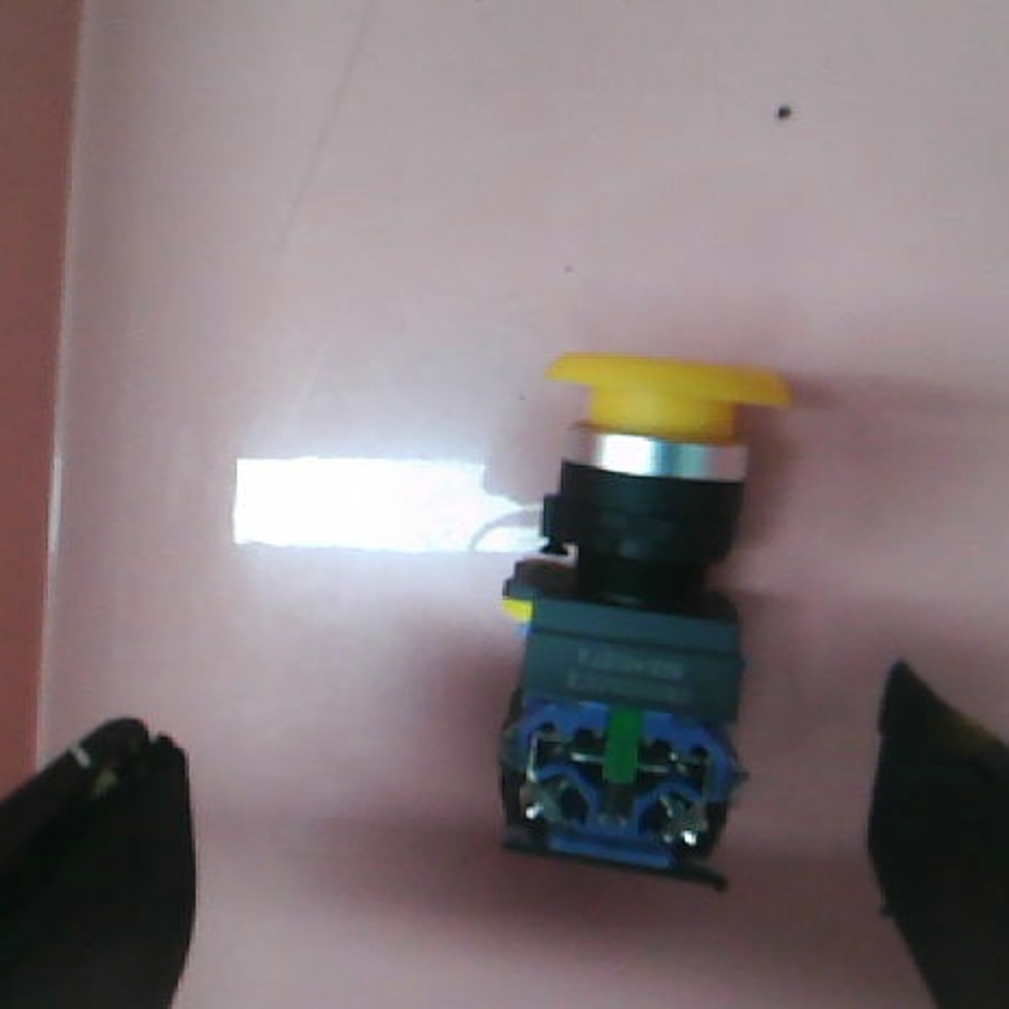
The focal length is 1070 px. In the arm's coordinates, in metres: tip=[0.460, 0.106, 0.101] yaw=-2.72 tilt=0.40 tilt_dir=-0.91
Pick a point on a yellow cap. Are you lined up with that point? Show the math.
Yellow cap: at (675, 401)
Where the gripper would land: (559, 712)
Offset right in the image ≈ 0.019 m
Offset up in the image ≈ 0.047 m
Image right, in the arm's axes = (cos(yaw), sin(yaw)) = (cos(-2.72), sin(-2.72)) = (-0.912, -0.409)
Image up, in the arm's axes = (-sin(yaw), cos(yaw)) = (0.409, -0.912)
Move = offset right × image right + offset up × image up = 0.019 × (-0.912, -0.409) + 0.047 × (0.409, -0.912) = (0.002, -0.051) m
New position = tip + move = (0.460, 0.106) + (0.002, -0.051) = (0.462, 0.055) m
Distance to move = √(0.002² + (-0.051)²) = 0.051 m
Lined up (within 0.02 m)? 0.051 ≥ 0.02, so no
